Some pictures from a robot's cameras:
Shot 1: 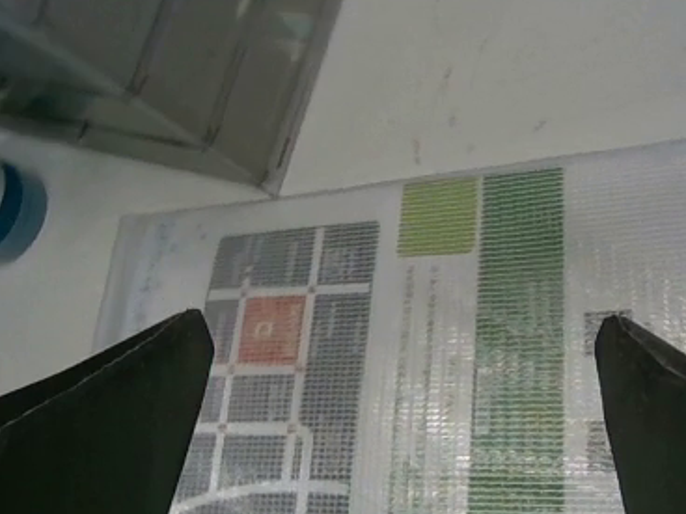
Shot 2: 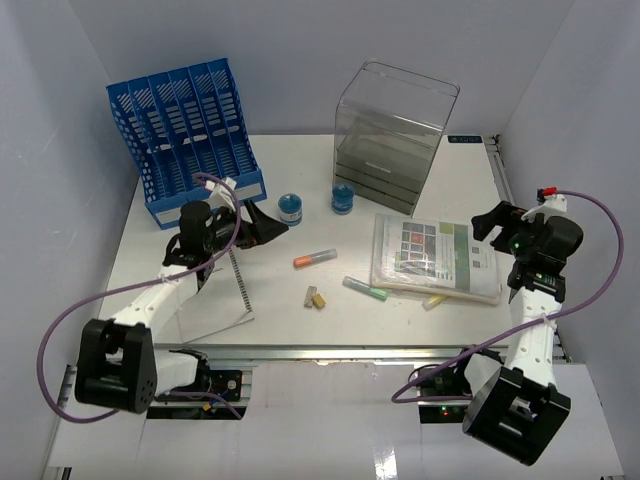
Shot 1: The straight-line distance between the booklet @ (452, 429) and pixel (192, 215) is 19 cm.
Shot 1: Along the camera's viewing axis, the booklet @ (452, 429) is 31 cm out.
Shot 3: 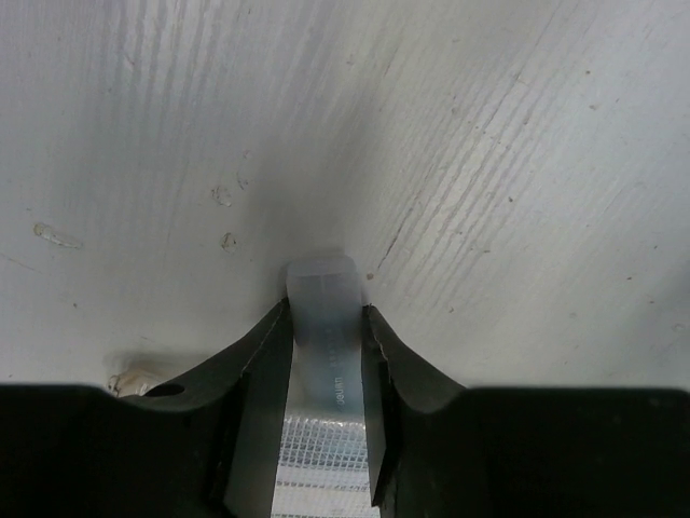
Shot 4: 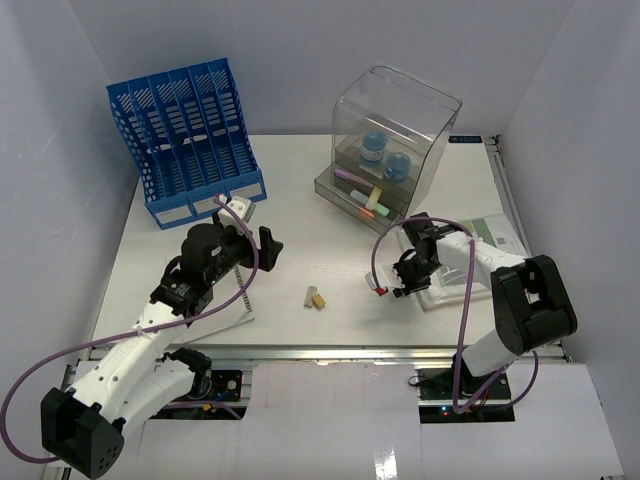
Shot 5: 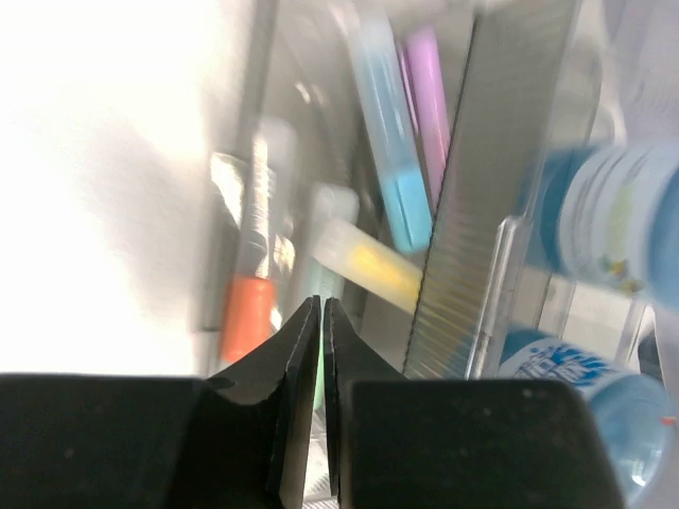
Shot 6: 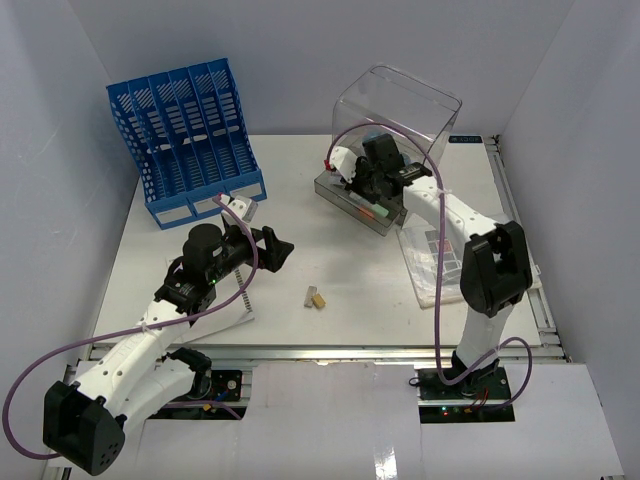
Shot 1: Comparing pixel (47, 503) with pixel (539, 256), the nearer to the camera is pixel (47, 503).
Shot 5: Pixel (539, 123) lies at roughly 15 cm from the camera.
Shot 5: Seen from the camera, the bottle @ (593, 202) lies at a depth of 16 cm.
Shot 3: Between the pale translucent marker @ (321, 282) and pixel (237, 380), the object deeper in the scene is the pale translucent marker @ (321, 282).
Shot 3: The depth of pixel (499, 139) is 12 cm.
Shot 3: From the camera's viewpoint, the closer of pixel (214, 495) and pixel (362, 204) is pixel (214, 495).
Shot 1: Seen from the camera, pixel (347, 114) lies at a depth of 40 cm.
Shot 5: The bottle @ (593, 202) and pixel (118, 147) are 24 cm apart.
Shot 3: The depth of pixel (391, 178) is 13 cm.
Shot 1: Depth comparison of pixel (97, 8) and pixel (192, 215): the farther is pixel (192, 215).
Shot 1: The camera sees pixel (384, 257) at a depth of 35 cm.
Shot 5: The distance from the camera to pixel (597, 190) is 16 cm.
